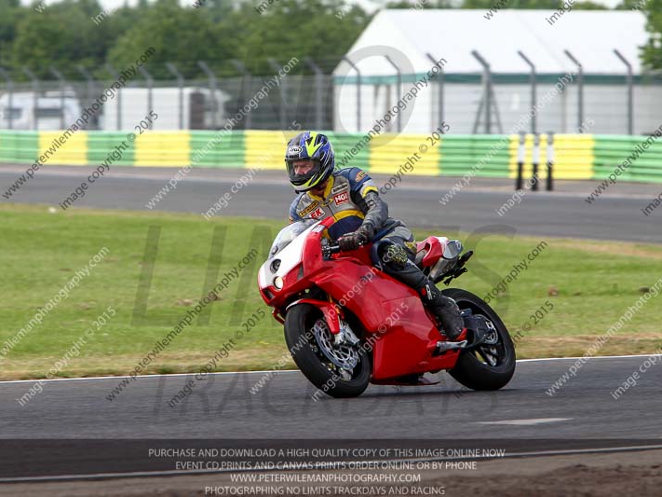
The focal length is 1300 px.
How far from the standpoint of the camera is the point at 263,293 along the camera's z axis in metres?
8.20

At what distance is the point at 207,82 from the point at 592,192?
1585 cm

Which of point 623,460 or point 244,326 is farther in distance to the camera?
point 244,326

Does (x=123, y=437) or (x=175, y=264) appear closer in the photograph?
(x=123, y=437)

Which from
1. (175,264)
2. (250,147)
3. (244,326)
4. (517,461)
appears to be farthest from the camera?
(250,147)

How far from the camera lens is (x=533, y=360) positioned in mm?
10380

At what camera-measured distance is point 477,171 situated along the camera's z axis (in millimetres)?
33669

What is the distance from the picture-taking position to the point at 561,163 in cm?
3177

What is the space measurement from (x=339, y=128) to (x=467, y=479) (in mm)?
32682

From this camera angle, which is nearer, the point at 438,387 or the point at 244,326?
the point at 438,387

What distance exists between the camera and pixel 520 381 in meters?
9.21

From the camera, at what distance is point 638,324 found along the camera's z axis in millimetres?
12642

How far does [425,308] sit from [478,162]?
83.0ft

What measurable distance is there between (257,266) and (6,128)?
31.8m

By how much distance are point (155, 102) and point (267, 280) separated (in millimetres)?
34800

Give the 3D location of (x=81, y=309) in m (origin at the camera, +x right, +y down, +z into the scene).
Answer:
(-2.67, 0.65, 13.91)

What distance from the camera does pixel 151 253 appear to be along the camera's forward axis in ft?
62.8

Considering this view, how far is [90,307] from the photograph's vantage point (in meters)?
14.0

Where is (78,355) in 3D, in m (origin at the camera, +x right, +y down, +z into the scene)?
(-2.16, 0.92, 11.14)

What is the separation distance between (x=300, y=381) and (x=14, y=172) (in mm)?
31492

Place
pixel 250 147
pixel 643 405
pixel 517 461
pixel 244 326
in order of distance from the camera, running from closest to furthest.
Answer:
pixel 517 461 → pixel 643 405 → pixel 244 326 → pixel 250 147

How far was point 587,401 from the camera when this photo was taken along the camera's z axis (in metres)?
8.26

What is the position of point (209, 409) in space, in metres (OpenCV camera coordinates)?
(-0.75, 0.99, 8.04)
